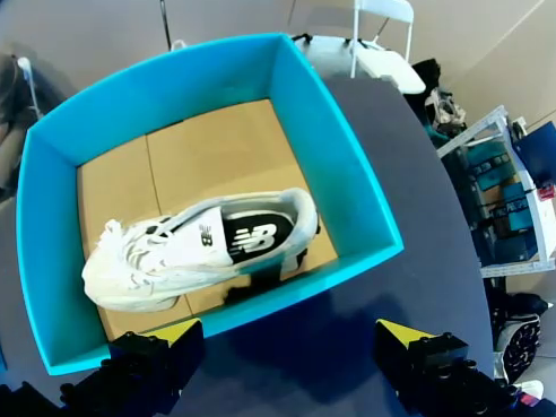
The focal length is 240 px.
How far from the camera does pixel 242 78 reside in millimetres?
311

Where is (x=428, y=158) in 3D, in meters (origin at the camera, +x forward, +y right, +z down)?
(0.411, 0.305, -0.111)

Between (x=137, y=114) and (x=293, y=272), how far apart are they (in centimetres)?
31.6

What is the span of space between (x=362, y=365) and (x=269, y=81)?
454 mm

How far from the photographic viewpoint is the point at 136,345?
0.06 meters

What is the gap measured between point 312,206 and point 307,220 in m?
0.01

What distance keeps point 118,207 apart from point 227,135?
196 millimetres

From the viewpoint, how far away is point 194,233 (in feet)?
0.66

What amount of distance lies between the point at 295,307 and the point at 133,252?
21.0 centimetres

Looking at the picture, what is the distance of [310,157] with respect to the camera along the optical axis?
1.006ft

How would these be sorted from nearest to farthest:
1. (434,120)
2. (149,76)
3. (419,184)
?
(149,76)
(419,184)
(434,120)

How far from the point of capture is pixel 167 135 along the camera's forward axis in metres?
0.33

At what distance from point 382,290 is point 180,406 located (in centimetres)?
34.7

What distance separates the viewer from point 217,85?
30.6 cm

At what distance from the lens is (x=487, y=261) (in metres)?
0.92

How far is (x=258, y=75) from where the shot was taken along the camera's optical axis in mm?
315

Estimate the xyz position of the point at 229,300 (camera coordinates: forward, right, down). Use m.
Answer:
(0.280, -0.062, 0.114)

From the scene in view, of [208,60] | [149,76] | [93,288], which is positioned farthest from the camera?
[208,60]

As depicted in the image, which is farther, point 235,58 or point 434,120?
point 434,120

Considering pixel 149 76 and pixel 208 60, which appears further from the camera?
pixel 208 60

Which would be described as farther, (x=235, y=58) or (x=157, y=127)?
(x=157, y=127)

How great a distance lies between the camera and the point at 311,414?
24.6 cm

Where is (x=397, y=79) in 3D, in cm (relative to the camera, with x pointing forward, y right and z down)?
(100.2, 60.2, -69.6)
